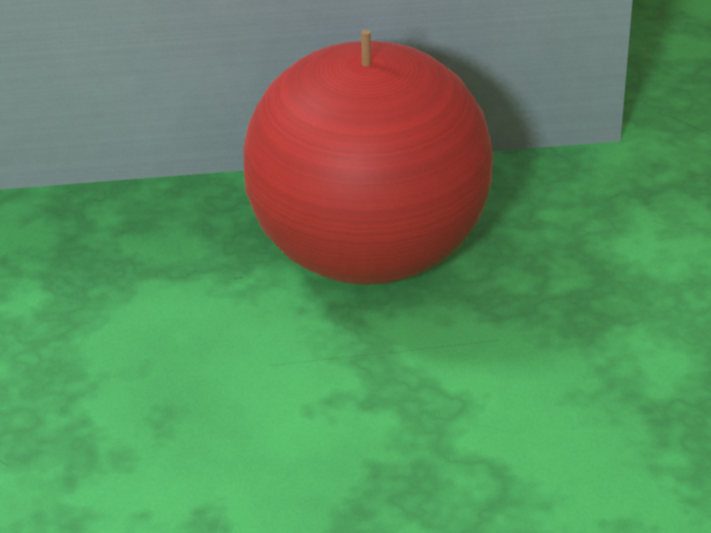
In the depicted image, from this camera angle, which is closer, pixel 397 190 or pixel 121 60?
pixel 397 190

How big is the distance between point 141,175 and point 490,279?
12.0 centimetres

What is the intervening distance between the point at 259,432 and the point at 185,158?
0.404 feet

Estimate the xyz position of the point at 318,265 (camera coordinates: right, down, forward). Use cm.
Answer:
(-1.0, 0.0, 52.0)

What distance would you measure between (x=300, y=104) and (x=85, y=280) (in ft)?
0.291

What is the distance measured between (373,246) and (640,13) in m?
0.201

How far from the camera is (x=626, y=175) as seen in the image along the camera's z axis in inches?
22.99

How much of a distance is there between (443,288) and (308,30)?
8.9 cm

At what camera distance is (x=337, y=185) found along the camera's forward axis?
0.500 meters

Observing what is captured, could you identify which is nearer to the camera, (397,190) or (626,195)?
(397,190)

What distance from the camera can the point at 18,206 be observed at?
1.890 feet

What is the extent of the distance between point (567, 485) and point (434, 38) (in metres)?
0.159

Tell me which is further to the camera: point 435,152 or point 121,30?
point 121,30

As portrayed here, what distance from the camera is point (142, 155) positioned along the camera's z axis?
582 millimetres

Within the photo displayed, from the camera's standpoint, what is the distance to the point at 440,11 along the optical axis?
0.562m

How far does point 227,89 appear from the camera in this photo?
57.0 centimetres

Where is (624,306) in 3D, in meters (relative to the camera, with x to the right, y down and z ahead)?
(0.077, 0.012, 0.532)

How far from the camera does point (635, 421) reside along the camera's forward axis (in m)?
0.494

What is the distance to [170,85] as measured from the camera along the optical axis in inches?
22.34

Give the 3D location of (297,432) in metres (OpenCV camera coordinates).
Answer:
(-0.015, 0.044, 0.493)

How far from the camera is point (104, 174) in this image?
58.4 cm
